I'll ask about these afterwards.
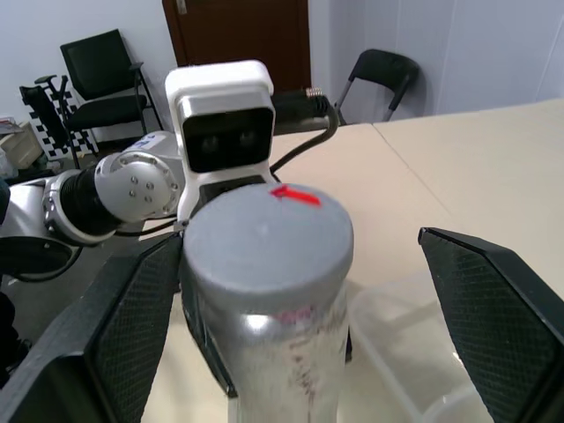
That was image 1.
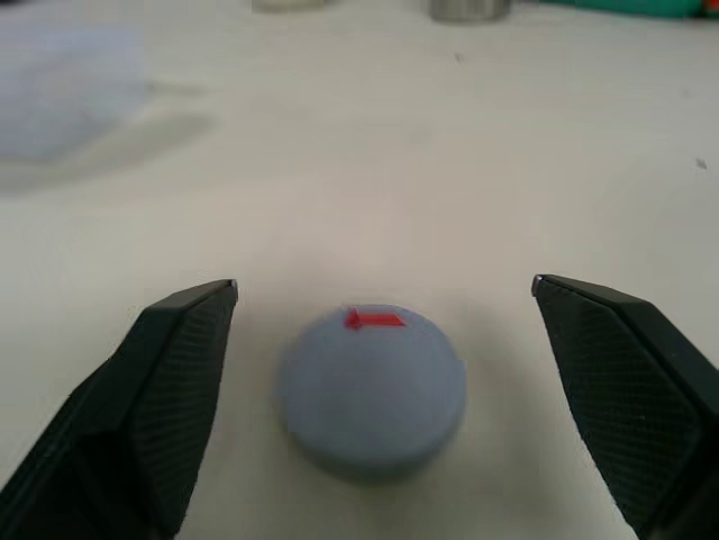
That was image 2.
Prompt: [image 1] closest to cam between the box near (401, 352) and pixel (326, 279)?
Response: Pixel (326, 279).

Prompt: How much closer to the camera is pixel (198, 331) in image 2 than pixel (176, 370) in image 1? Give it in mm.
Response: 224 mm.

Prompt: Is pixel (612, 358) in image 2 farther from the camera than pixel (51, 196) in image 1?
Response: No.

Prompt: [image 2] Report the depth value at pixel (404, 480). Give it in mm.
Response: ~100 mm.

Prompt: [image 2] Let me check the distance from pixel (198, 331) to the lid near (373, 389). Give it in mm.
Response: ~48 mm.

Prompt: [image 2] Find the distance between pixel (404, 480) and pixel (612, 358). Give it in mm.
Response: ~53 mm.

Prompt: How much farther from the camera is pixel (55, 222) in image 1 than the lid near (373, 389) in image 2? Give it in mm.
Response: 167 mm.

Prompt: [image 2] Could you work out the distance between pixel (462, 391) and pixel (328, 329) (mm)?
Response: ~39 mm.

